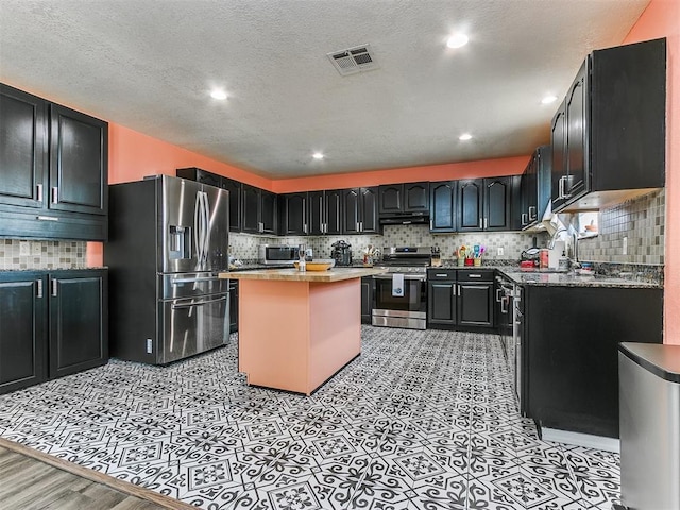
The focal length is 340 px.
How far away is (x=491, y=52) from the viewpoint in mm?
2480

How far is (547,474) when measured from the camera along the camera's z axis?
172cm

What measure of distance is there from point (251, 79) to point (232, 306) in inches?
115

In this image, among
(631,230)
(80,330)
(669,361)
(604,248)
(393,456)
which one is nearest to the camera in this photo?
(669,361)

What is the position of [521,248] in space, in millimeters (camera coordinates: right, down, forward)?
(2801, -107, 5312)

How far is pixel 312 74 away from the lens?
278 centimetres

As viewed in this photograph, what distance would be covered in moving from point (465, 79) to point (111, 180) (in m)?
3.74

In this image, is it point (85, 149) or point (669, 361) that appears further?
point (85, 149)

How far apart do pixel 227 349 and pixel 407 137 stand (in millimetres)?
3405

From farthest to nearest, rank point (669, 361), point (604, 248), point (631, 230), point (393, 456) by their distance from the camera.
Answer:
point (604, 248) → point (631, 230) → point (393, 456) → point (669, 361)

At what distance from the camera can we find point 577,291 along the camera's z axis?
6.50 ft

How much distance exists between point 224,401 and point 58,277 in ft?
6.36

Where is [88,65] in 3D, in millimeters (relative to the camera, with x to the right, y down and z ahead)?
(-1920, -1449, 2625)

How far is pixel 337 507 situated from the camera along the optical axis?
149 cm

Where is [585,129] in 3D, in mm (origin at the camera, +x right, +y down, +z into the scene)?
(1392, -712, 1944)

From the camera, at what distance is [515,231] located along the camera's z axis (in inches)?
204

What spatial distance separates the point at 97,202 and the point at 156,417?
7.40 ft

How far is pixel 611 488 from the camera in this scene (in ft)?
5.28

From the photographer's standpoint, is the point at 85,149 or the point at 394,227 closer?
the point at 85,149

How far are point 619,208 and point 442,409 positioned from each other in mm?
1904

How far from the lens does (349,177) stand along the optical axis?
249 inches

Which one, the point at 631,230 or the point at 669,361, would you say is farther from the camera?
the point at 631,230

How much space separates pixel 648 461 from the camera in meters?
1.13
